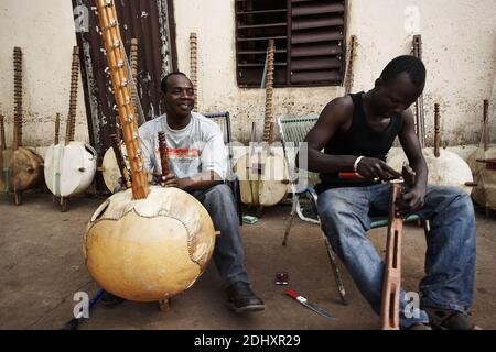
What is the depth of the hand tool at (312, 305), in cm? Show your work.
Edges: (286, 289), (332, 319)
Real span across the line of sight ~ 33.4 cm
Span in pixels = sqrt((332 - 286)**2 + (319 - 289)**2) = 55 px
Focal length ~ 360 px
Distance from the camera = focal length * real span / span in pixels = 360 * 33.4 / 55 = 218.6 cm
